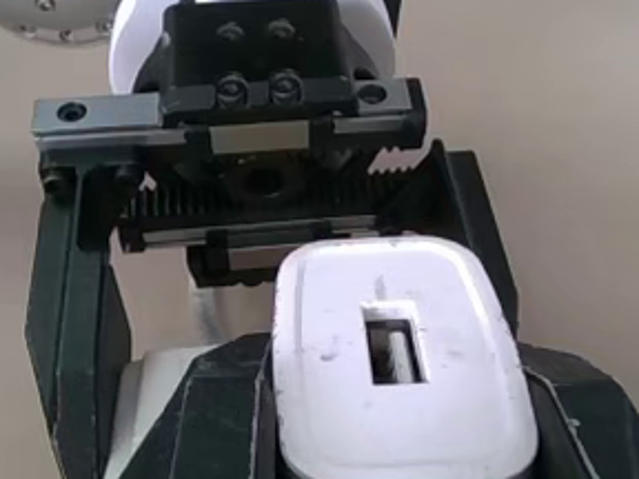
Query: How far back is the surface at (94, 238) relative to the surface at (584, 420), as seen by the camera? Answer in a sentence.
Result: Along the optical axis, the surface at (94, 238) is offset behind the surface at (584, 420) by 4.0 in.
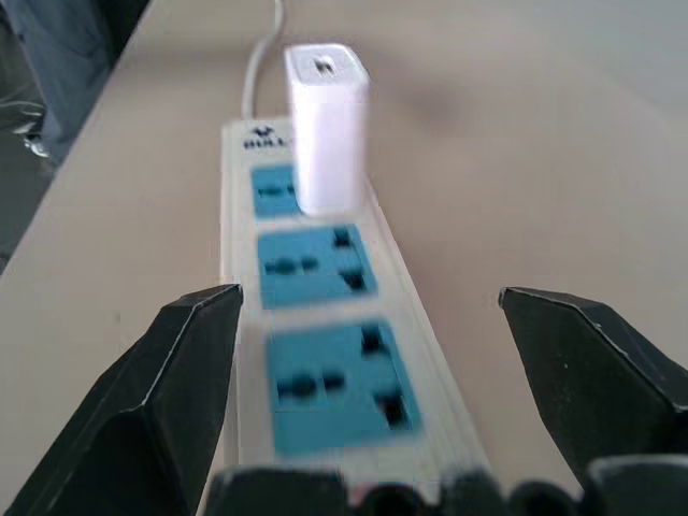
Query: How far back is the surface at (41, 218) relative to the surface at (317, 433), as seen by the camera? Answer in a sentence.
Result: Along the optical axis, the surface at (41, 218) is offset behind the surface at (317, 433) by 4.5 in.
